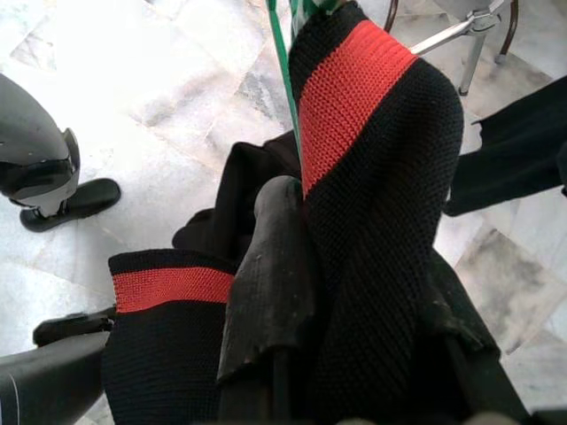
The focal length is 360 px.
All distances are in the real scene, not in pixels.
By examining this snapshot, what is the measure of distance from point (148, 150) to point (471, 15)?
766 millimetres

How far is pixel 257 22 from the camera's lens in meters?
0.95

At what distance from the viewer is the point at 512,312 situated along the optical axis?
3.247ft

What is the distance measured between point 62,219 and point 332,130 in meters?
0.81

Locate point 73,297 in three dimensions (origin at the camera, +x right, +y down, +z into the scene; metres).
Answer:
(-0.426, 0.178, 0.730)

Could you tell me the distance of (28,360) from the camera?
1.033ft

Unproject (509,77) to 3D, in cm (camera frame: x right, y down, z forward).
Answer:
(73.9, -43.0, 115.8)

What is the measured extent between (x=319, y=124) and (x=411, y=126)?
0.01 m

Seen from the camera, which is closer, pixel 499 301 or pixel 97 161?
pixel 97 161

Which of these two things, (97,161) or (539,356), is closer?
(97,161)

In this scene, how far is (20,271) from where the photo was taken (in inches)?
28.03

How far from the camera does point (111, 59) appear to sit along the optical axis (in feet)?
2.74

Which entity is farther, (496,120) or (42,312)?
(496,120)

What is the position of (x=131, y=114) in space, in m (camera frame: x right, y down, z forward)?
(-0.347, -0.218, 0.821)

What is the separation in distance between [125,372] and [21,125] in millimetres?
329

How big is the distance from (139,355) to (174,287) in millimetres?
21

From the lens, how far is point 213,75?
0.90 meters

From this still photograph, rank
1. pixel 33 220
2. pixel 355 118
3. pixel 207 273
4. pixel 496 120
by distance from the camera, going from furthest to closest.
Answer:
pixel 496 120 → pixel 33 220 → pixel 207 273 → pixel 355 118

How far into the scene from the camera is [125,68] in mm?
839

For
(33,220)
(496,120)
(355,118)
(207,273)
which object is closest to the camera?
(355,118)

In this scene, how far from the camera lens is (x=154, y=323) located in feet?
0.34

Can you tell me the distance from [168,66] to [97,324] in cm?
64.6

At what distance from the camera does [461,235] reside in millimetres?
999
